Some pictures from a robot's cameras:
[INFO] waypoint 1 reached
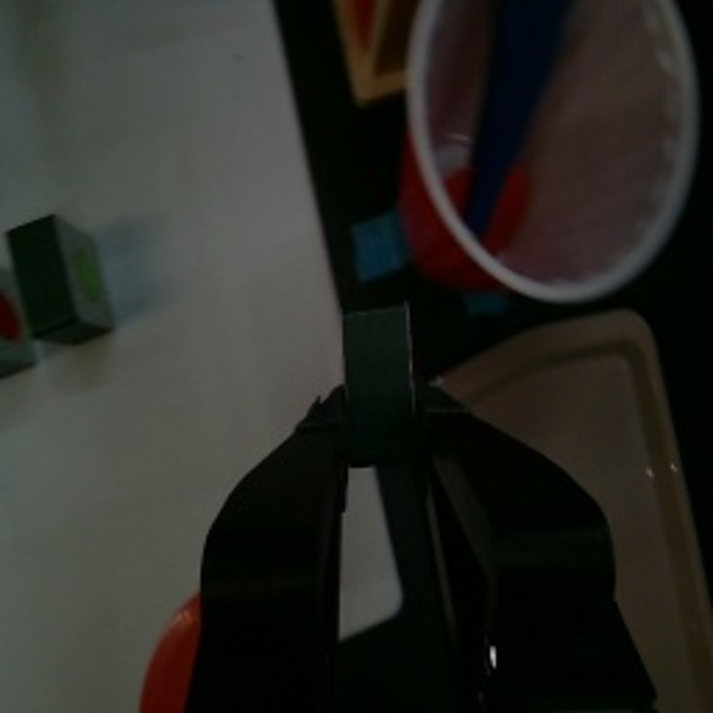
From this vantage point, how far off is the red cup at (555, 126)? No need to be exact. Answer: Roughly 7 inches from the viewpoint.
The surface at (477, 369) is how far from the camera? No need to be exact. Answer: It's about 9 inches away.
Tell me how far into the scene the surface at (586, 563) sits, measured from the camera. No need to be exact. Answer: The surface at (586, 563) sits about 3 inches away.
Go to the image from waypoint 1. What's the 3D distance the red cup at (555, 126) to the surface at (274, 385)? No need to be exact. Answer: About 6 inches apart.
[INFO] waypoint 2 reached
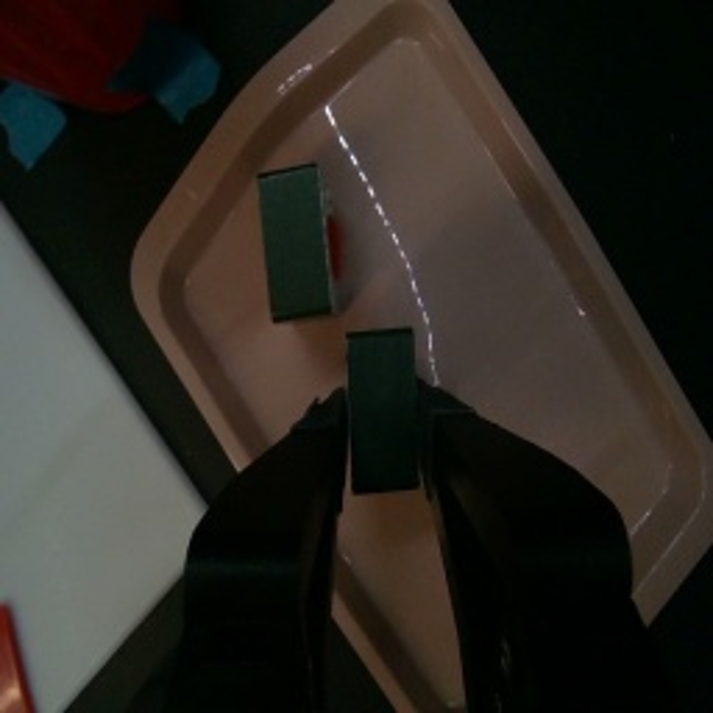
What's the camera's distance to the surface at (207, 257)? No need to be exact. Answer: Estimated at 7 inches.
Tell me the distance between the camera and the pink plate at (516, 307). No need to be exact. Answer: Roughly 7 inches from the viewpoint.
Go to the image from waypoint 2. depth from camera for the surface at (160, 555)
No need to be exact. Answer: Looks like 7 inches.
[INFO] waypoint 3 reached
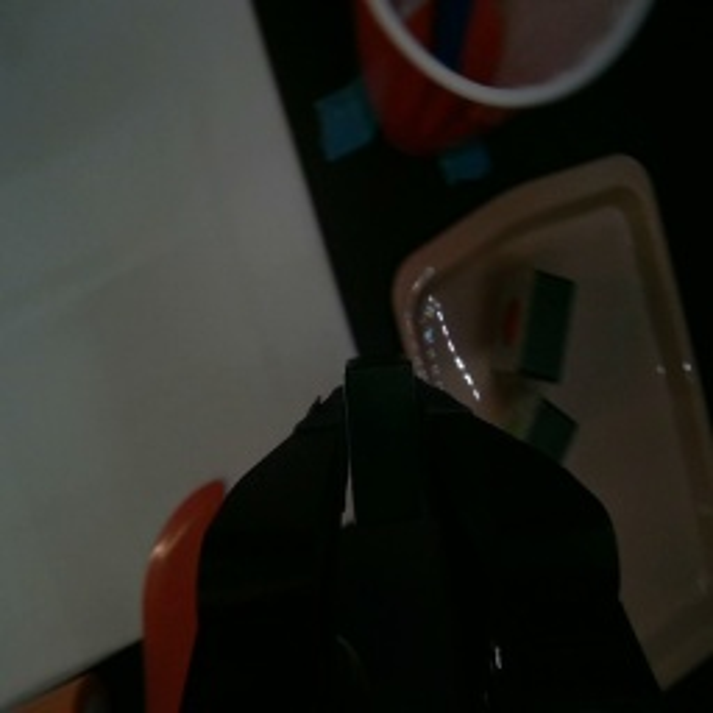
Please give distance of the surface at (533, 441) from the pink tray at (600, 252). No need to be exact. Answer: The distance is about 4 inches.
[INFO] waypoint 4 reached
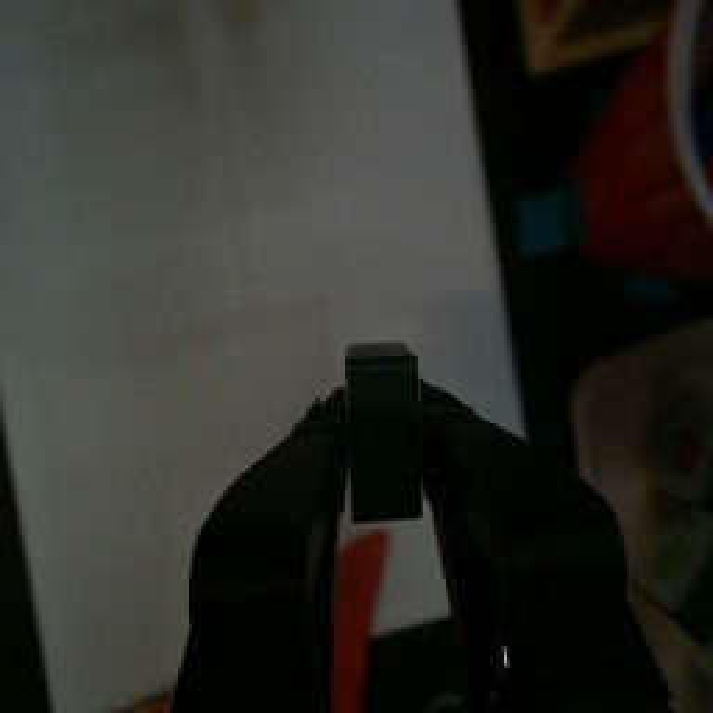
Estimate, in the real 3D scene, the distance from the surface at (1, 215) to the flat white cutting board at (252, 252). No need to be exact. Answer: About 5 inches.
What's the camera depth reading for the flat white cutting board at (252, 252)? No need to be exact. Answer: I'd estimate 9 inches.
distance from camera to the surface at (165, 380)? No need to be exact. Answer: Its depth is about 9 inches.
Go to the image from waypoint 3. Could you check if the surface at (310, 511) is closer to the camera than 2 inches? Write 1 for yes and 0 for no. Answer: 0
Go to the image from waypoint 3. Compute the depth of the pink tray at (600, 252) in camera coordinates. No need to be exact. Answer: Roughly 9 inches from the viewpoint.
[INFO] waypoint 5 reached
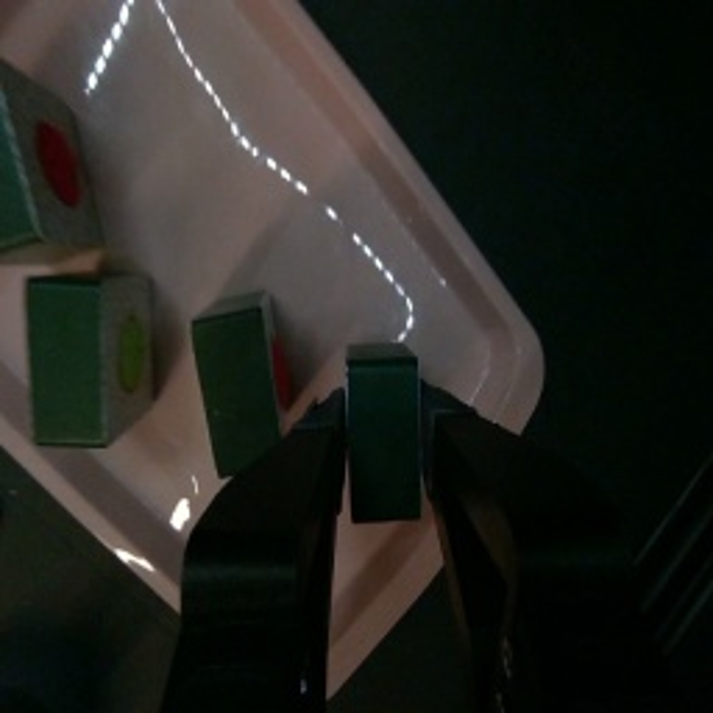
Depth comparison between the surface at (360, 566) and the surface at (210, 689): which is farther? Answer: The surface at (360, 566) is the more distant one.
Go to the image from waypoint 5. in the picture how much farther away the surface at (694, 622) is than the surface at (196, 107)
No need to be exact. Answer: That's about 2 inches.
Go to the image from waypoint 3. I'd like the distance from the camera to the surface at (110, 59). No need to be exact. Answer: The surface at (110, 59) sits about 8 inches away.
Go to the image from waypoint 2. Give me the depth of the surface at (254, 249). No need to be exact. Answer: 7 inches from the camera.
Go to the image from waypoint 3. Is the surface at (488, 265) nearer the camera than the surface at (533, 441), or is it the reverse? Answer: The surface at (533, 441) sits closer.
